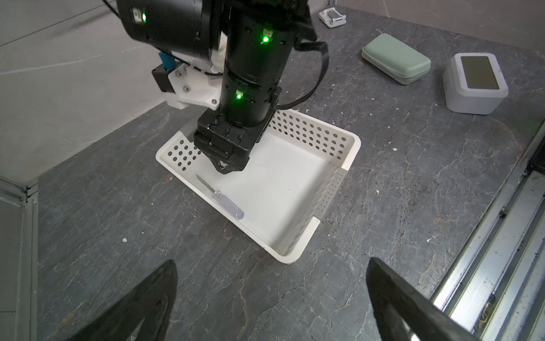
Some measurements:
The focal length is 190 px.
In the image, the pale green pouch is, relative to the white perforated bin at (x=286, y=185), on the right.
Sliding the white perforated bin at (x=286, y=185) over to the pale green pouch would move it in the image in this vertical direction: up.
